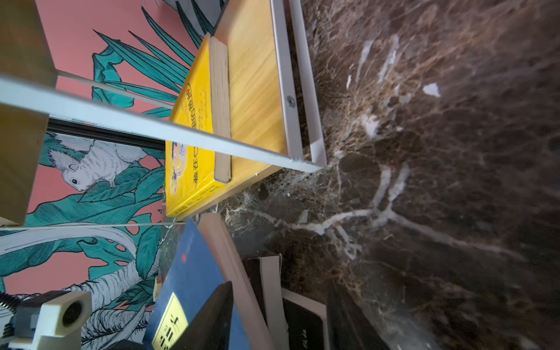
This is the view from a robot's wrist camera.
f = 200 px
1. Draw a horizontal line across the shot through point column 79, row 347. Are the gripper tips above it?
Yes.
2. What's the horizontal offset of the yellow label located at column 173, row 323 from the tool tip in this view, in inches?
The arm's lateral step to align the jaws with the yellow label located at column 173, row 323 is 3.6 in to the left.
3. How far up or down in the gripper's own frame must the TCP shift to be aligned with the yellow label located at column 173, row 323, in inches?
The up/down move of the end effector in its own frame that lines it up with the yellow label located at column 173, row 323 is 3.7 in down.
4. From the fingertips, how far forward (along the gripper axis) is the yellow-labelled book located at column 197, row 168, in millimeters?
The approach depth from the fingertips to the yellow-labelled book located at column 197, row 168 is about 129 mm.
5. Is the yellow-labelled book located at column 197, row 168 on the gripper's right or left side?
The yellow-labelled book located at column 197, row 168 lies to the gripper's left.
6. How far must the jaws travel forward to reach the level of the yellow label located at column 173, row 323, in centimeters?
For the fingertips to be even with the yellow label located at column 173, row 323, the arm must advance 3.8 cm.
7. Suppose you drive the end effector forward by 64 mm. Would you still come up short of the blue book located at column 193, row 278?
No.
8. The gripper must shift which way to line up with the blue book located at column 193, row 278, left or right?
Compared with the jaws, the blue book located at column 193, row 278 is off to the left.
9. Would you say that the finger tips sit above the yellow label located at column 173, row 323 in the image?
Yes.
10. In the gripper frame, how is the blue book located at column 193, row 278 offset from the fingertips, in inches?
In the gripper frame, the offset from the fingertips to the blue book located at column 193, row 278 is 2.6 in to the left, 1.7 in down and 1.6 in forward.
